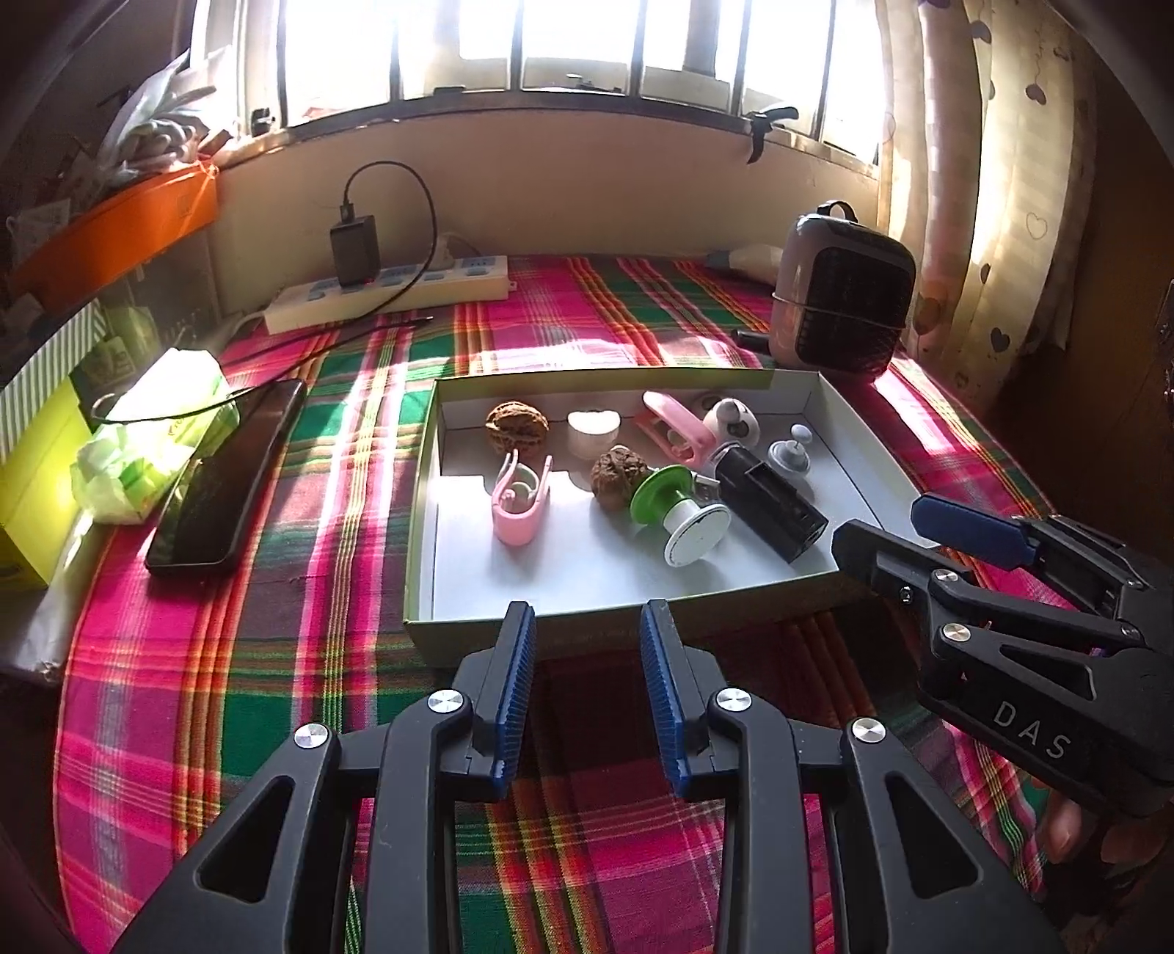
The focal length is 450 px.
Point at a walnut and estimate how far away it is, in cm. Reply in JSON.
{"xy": [518, 426], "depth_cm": 22.1}
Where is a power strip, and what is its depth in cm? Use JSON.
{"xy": [386, 287], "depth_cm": 36.4}
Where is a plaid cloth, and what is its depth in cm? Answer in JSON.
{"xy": [243, 683], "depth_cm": 13.9}
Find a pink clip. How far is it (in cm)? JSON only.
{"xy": [679, 430], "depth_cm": 22.7}
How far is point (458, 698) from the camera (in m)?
0.077
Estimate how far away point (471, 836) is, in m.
0.116
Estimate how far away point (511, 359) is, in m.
0.311
